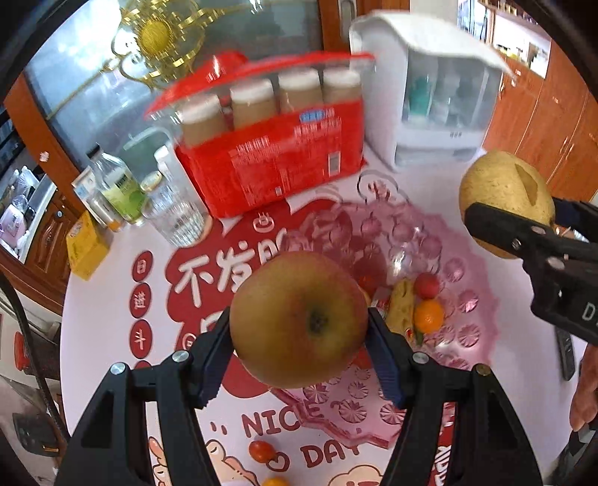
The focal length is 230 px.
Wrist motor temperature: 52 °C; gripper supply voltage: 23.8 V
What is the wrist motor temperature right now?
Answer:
The wrist motor temperature is 52 °C.
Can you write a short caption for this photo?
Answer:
Black gripper holding an apple over a table
dist the bottle located at (119,186) to the cherry tomato located at (427,285)? Roughly is fine.
Answer:
A straight line from the bottle located at (119,186) to the cherry tomato located at (427,285) would be 51 cm long.
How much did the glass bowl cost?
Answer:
Can't tell from the photo.
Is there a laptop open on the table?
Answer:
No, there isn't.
